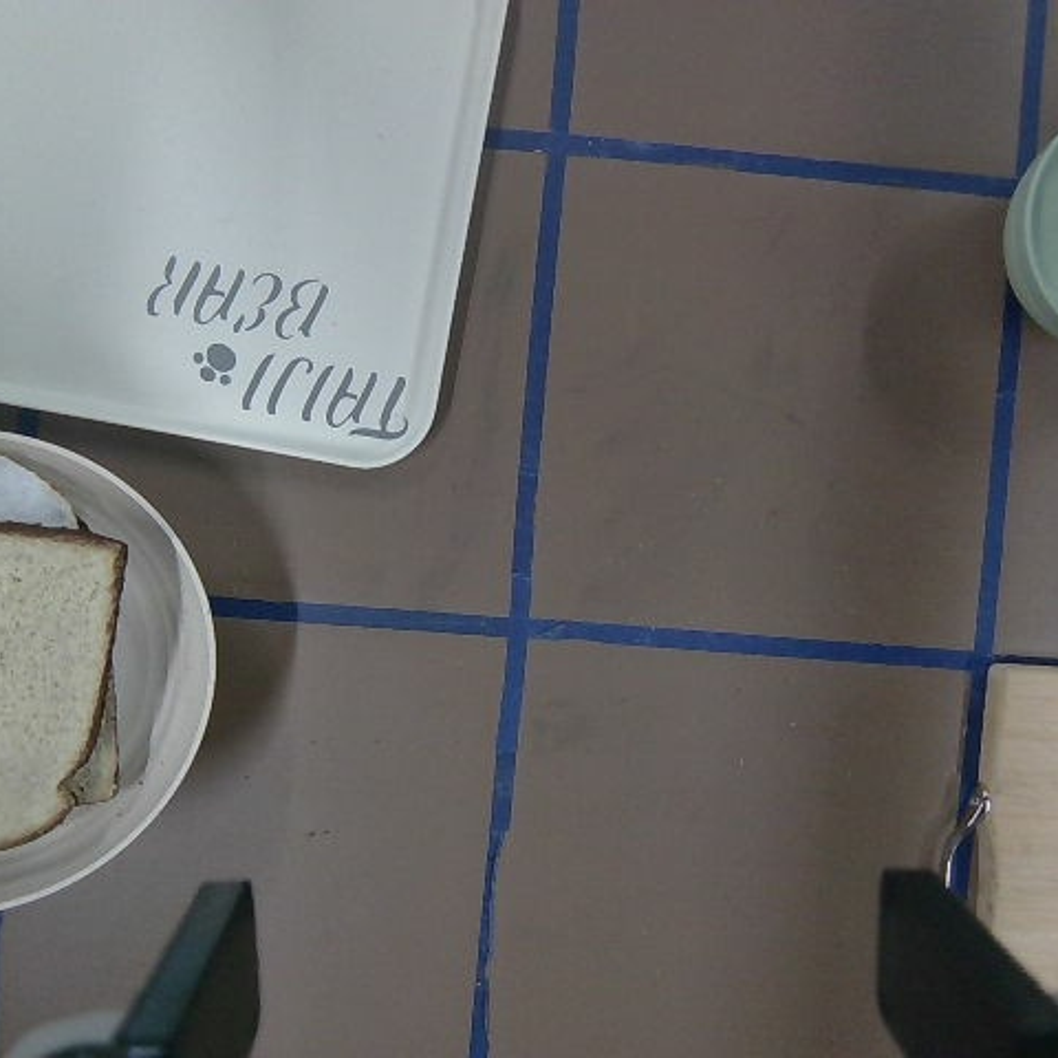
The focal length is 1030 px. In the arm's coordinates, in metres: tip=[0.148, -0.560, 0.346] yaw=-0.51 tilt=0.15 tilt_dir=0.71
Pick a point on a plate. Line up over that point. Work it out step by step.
Plate: pixel (184, 706)
Going straight down, the gripper lands at: (477, 667)
Offset right in the image ≈ -0.141 m
Offset up in the image ≈ -0.014 m
Image right, in the arm's axes = (cos(yaw), sin(yaw)) = (cos(-0.51), sin(-0.51)) = (0.873, -0.488)
Image up, in the arm's axes = (-sin(yaw), cos(yaw)) = (0.488, 0.873)
Move = offset right × image right + offset up × image up = -0.141 × (0.873, -0.488) + (-0.014) × (0.488, 0.873) = (-0.130, 0.057) m
Goal = tip + move = (0.148, -0.560) + (-0.130, 0.057) = (0.018, -0.503) m
Distance to move = √((-0.130)² + 0.057²) = 0.142 m
Lined up to begin with (within 0.02 m)? 0.142 ≥ 0.02, so no
